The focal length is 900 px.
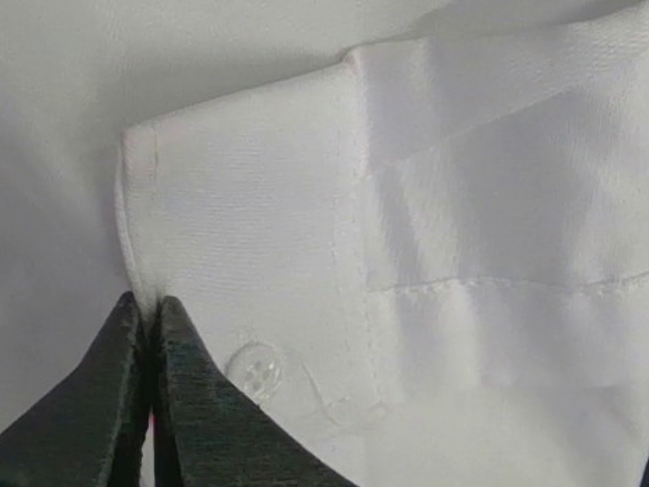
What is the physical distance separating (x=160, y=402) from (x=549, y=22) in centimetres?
10.4

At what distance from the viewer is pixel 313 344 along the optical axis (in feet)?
0.56

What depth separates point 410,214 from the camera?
17.1 centimetres

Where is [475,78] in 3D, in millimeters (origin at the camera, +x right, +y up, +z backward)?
(25, 29, -163)

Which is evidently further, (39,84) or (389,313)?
(389,313)

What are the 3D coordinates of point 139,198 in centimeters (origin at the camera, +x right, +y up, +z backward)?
(-3.2, 0.8, -15.3)

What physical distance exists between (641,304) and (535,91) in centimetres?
4.5

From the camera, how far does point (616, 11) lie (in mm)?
167

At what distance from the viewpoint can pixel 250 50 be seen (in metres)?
0.16

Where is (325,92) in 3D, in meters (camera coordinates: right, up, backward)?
(0.000, 0.026, -0.160)

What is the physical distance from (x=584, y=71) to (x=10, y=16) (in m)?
0.10

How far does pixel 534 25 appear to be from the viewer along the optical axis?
168mm

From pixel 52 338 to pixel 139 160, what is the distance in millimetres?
40

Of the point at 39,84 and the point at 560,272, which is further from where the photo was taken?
the point at 560,272

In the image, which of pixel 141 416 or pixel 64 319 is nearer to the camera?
pixel 141 416

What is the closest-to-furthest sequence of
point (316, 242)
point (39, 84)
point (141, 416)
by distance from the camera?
point (141, 416), point (39, 84), point (316, 242)

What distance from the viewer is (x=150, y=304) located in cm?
15.7

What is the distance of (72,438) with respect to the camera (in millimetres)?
86

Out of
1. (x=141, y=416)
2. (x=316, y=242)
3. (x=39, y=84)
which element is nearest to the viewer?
(x=141, y=416)

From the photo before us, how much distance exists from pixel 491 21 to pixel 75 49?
7.4cm

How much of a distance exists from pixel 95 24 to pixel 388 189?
6.1 cm

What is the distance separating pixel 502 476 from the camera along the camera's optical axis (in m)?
0.20

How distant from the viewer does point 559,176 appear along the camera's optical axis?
16.7cm
